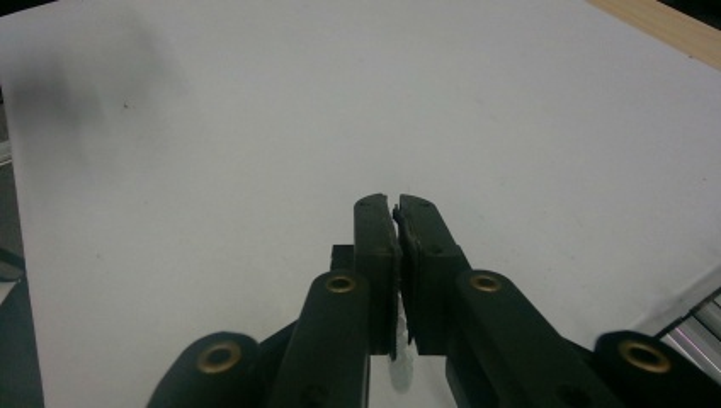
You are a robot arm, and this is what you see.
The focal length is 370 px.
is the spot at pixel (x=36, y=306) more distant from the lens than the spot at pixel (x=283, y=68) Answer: Nope
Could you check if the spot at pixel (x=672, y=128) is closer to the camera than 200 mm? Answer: Nope
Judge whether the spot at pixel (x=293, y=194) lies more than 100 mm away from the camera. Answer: Yep
